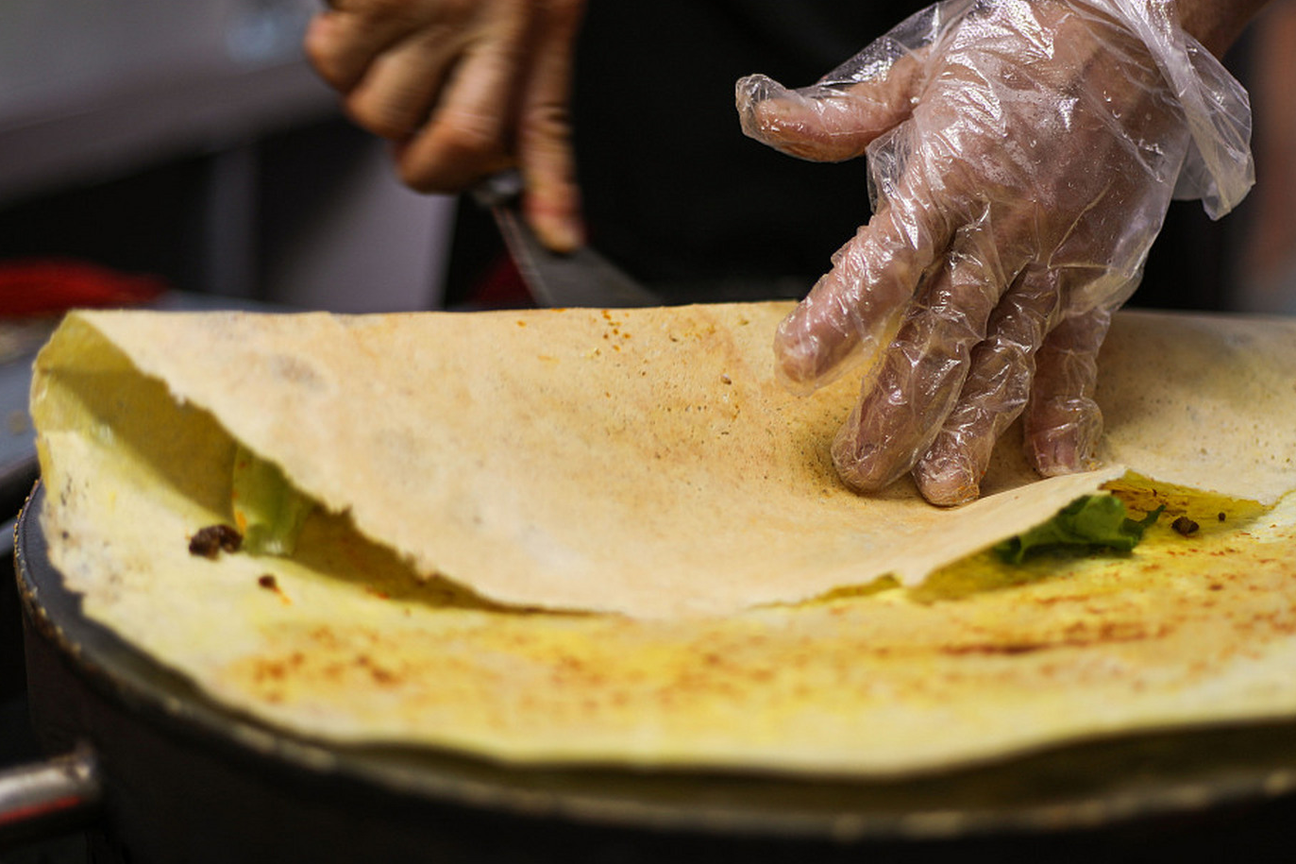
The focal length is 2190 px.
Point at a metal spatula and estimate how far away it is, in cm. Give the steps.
Position in the image: (554, 266)
Edge pixels: (473, 192), (658, 306)
Size in pixels = √((658 − 473)² + (306 − 192)²) = 217 px
True size ≈ 7.4 cm
Depth = focal length × true size / size in pixels = 2190 × 7.4 / 217 = 74.7 cm
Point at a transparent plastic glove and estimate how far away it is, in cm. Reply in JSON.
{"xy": [999, 211], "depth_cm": 62.7}
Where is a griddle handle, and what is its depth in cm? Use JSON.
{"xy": [17, 800], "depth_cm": 50.6}
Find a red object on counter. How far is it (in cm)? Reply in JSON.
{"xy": [48, 288], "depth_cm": 94.4}
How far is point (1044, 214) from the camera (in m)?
0.631
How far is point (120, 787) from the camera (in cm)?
50.6
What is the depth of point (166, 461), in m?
0.592
